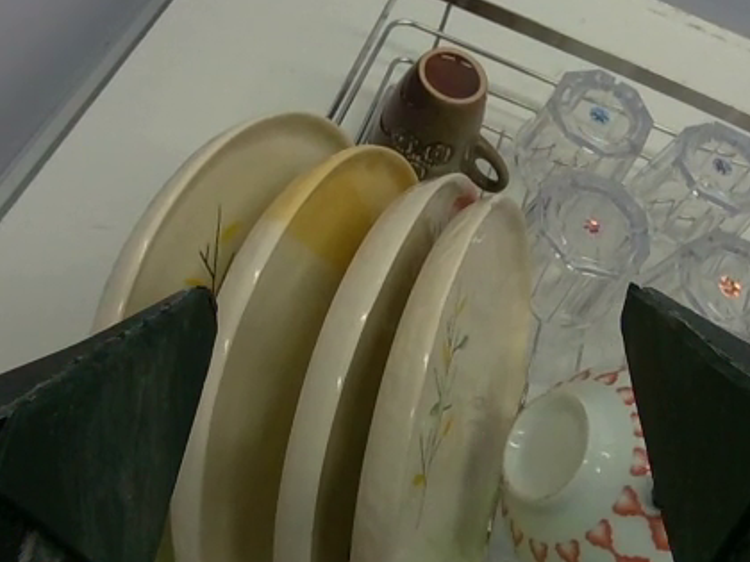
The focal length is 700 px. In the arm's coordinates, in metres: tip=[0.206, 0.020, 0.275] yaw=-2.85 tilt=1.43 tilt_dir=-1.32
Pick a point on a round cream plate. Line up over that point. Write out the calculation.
Round cream plate: pixel (345, 368)
Going straight down, the gripper lands at: (361, 434)
Error right in the picture ~ -0.008 m
Error up in the picture ~ 0.015 m
Picture right, in the arm's axes = (cos(yaw), sin(yaw)) = (cos(-2.85), sin(-2.85)) = (-0.958, -0.287)
Picture up, in the arm's axes = (-sin(yaw), cos(yaw)) = (0.287, -0.958)
Move = error right * picture right + error up * picture up = -0.008 * (-0.958, -0.287) + 0.015 * (0.287, -0.958) = (0.012, -0.012) m
Target = tip + move = (0.206, 0.020) + (0.012, -0.012) = (0.218, 0.008) m
Length of the move = sqrt(0.012**2 + (-0.012)**2) = 0.017 m
Lined up before moving (within 0.02 m)? 0.017 < 0.02, so yes
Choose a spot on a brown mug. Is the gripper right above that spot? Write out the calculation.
Brown mug: pixel (433, 111)
Going straight down, the gripper lands at: (361, 434)
Error right in the picture ~ 0.039 m
Error up in the picture ~ 0.207 m
Picture right, in the arm's axes = (cos(yaw), sin(yaw)) = (cos(-2.85), sin(-2.85)) = (-0.958, -0.287)
Picture up, in the arm's axes = (-sin(yaw), cos(yaw)) = (0.287, -0.958)
Move = error right * picture right + error up * picture up = 0.039 * (-0.958, -0.287) + 0.207 * (0.287, -0.958) = (0.022, -0.209) m
Target = tip + move = (0.206, 0.020) + (0.022, -0.209) = (0.228, -0.189) m
Length of the move = sqrt(0.022**2 + (-0.209)**2) = 0.210 m
Lined up (within 0.02 m)? 0.210 >= 0.02, so no
